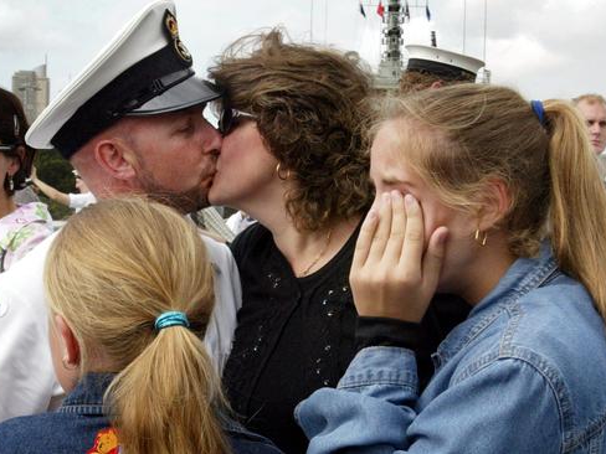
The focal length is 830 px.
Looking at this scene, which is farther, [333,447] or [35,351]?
[35,351]

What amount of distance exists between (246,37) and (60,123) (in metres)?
0.64

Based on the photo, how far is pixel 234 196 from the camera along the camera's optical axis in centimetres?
246

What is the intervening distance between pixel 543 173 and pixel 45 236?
196 centimetres

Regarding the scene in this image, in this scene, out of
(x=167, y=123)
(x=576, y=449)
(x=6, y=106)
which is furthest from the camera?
(x=6, y=106)

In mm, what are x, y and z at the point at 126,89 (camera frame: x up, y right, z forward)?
(397, -512, 2405)

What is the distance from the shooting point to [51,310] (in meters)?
1.79

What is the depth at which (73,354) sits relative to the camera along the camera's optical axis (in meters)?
1.78

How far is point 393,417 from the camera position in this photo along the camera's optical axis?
5.25ft

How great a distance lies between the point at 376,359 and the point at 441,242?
28 cm

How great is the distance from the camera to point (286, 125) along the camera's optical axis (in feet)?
7.75

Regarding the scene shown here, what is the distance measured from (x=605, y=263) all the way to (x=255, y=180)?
3.51 ft

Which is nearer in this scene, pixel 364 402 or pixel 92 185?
pixel 364 402

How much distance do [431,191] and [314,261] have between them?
668mm

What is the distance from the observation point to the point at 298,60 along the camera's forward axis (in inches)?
96.2

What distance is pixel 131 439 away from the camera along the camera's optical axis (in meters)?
1.61

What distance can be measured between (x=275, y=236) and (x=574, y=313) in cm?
108

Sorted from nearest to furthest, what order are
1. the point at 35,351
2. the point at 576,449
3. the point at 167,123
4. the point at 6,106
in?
the point at 576,449 → the point at 35,351 → the point at 167,123 → the point at 6,106

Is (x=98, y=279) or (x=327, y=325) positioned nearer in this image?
(x=98, y=279)

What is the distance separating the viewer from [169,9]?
2570 mm

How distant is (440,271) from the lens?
175 centimetres

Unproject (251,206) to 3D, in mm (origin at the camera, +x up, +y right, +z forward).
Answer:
(61, -154, 2475)

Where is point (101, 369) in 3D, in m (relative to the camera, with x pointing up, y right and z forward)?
(-0.30, -0.43, 1.76)
